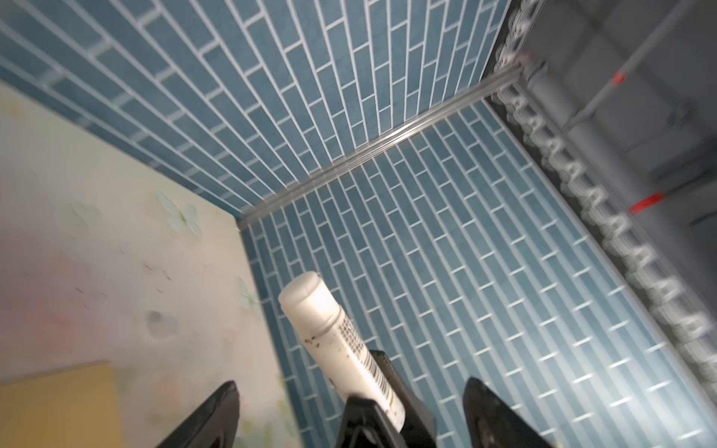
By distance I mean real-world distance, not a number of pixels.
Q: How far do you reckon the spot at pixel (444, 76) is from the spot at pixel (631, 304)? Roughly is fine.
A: 68 centimetres
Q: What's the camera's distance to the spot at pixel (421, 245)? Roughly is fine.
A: 69 centimetres
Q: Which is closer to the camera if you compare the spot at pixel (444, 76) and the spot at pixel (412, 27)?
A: The spot at pixel (412, 27)
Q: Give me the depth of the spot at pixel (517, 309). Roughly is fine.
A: 61 centimetres
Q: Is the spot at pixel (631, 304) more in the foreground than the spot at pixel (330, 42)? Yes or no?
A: No
